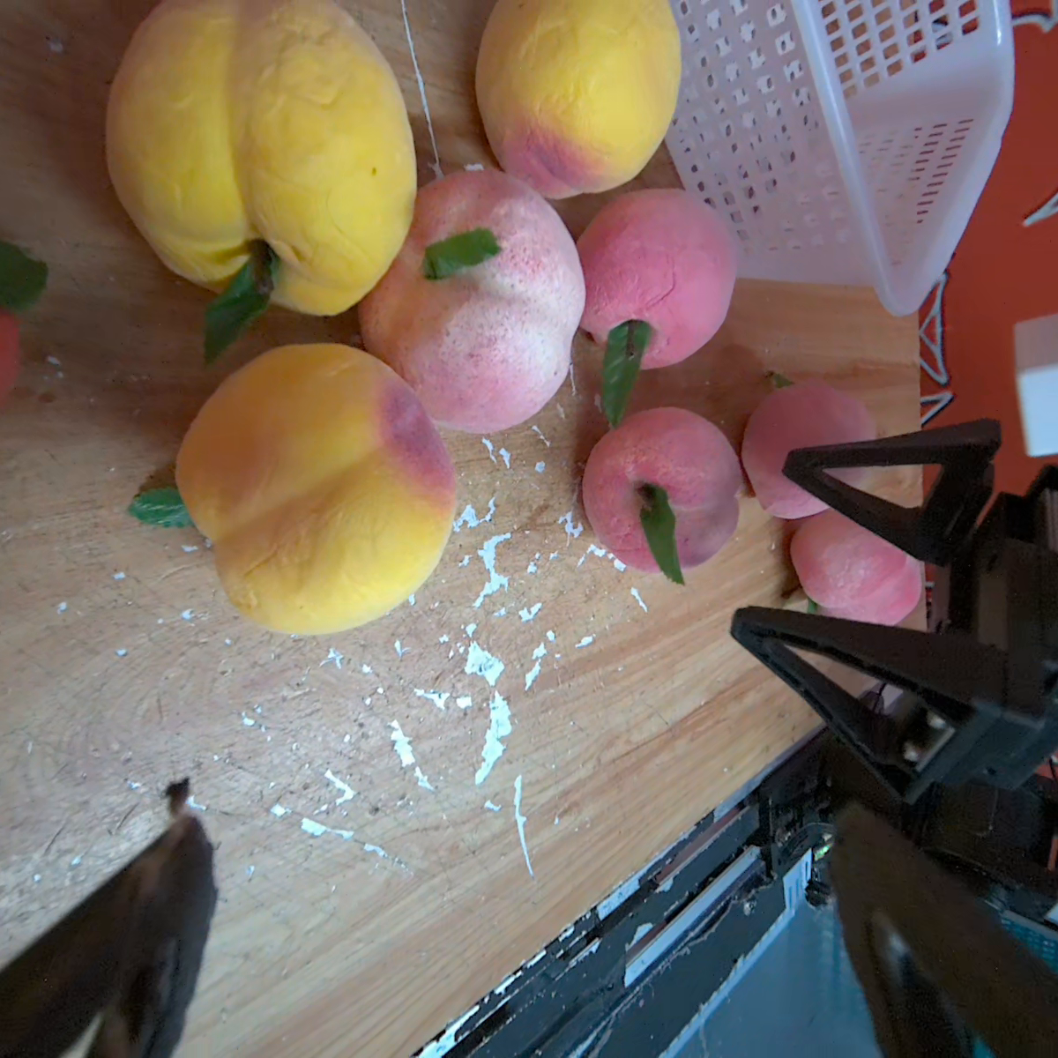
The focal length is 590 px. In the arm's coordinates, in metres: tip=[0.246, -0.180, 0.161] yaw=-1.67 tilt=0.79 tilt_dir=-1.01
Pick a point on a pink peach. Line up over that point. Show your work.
Pink peach: pixel (666, 450)
Where the gripper would land: (247, 661)
Gap right in the image: about 0.168 m
Gap up in the image: about 0.073 m
Image right, in the arm's axes = (cos(yaw), sin(yaw)) = (cos(-1.67), sin(-1.67)) = (-0.099, -0.995)
Image up, in the arm's axes = (-sin(yaw), cos(yaw)) = (0.995, -0.099)
Move = gap right * image right + gap up * image up = 0.168 * (-0.099, -0.995) + 0.073 * (0.995, -0.099) = (0.056, -0.174) m
Goal = tip + move = (0.246, -0.180) + (0.056, -0.174) = (0.302, -0.354) m
Length of the move = sqrt(0.056^2 + (-0.174)^2) = 0.183 m
Already lined up (within 0.02 m)? 0.183 >= 0.02, so no
